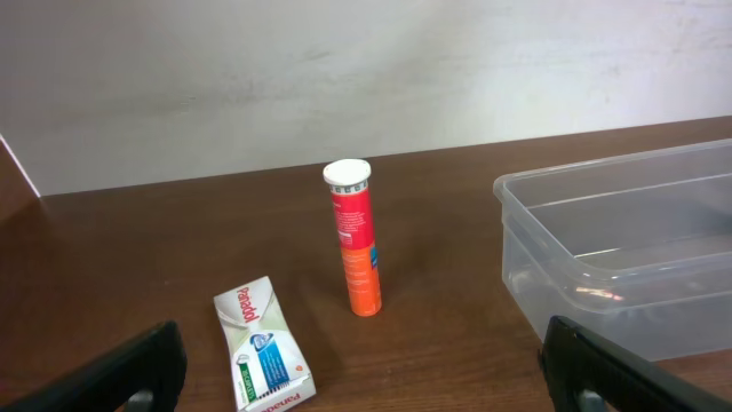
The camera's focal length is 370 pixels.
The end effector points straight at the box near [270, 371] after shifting 6 centimeters left and 14 centimeters down.
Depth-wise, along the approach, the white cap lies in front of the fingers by 18 centimeters.
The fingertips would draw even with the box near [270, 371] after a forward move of 10 centimeters.
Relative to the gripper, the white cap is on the left.
